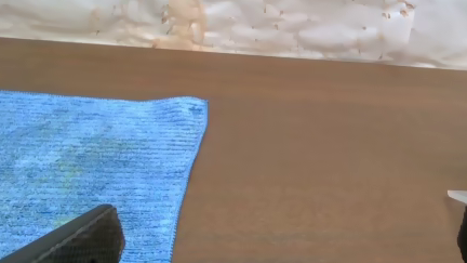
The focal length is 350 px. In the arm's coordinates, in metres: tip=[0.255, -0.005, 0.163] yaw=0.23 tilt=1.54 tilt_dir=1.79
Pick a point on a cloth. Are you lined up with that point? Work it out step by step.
Cloth: at (53, 155)
Going straight down, the gripper lands: below the image
Offset right in the image ≈ -0.220 m
Offset up in the image ≈ 0.191 m
Image right, in the arm's axes = (cos(yaw), sin(yaw)) = (cos(0.23), sin(0.23)) = (0.974, 0.228)
Image up, in the arm's axes = (-sin(yaw), cos(yaw)) = (-0.228, 0.974)
Move = offset right × image right + offset up × image up = -0.220 × (0.974, 0.228) + 0.191 × (-0.228, 0.974) = (-0.258, 0.136) m
Target = tip + move = (0.255, -0.005) + (-0.258, 0.136) = (-0.003, 0.131) m
Distance to move = √((-0.258)² + 0.136²) = 0.292 m
Lined up (within 0.02 m)? 0.292 ≥ 0.02, so no
